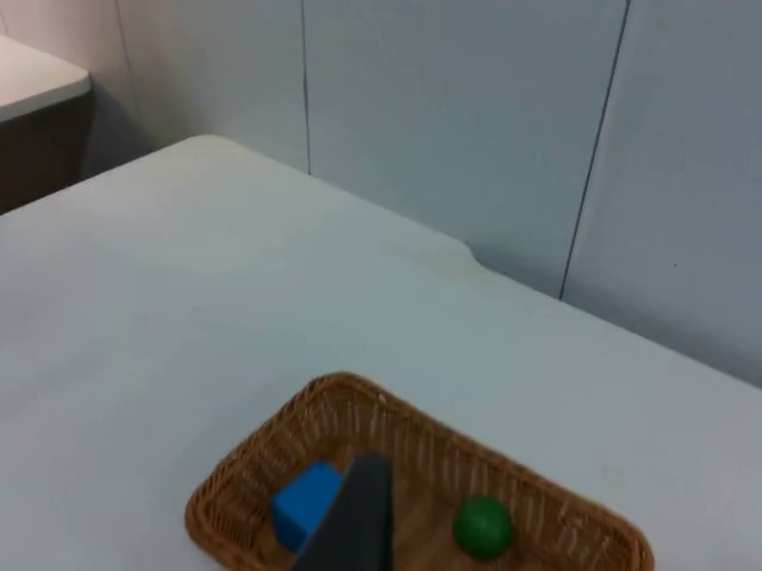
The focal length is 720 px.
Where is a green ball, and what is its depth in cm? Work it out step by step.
Location: (482, 528)
Opposite edges: (454, 528), (512, 528)
Size in pixels = 512 - 454 = 58 px
Actual size ≈ 4.3 cm
Distance = focal length * actual size / size in pixels = 720 * 4.3 / 58 = 53.4 cm
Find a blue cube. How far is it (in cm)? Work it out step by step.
Location: (300, 504)
Opposite edges: (276, 537), (331, 466)
Size in pixels = sqrt((331 - 276)^2 + (537 - 466)^2) = 90 px
Actual size ≈ 6.5 cm
Distance = focal length * actual size / size in pixels = 720 * 6.5 / 90 = 52.0 cm
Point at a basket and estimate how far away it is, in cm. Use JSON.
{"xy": [342, 416], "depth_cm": 62.2}
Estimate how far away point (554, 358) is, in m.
0.74
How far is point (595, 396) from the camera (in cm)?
70.0
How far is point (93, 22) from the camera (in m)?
1.17
